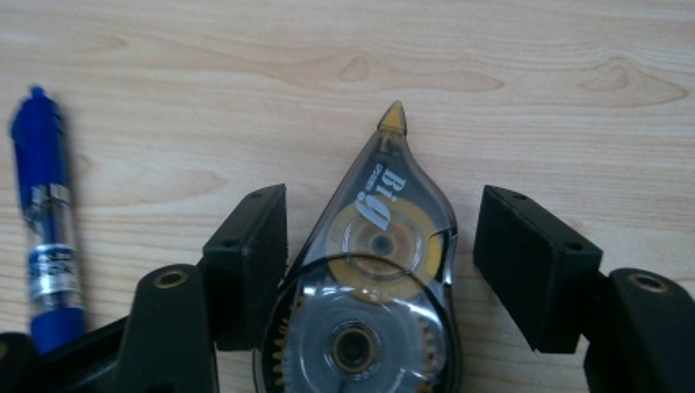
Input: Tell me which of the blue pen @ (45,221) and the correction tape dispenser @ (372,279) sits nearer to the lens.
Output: The correction tape dispenser is nearer the lens.
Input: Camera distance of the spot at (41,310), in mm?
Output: Roughly 93 millimetres.
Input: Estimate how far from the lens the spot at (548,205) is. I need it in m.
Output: Maybe 0.113 metres.
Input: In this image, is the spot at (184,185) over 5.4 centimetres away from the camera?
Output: Yep.
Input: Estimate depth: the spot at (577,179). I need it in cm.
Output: I'd say 11.7 centimetres.
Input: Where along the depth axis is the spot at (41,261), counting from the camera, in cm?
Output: Looks like 10.0 centimetres.
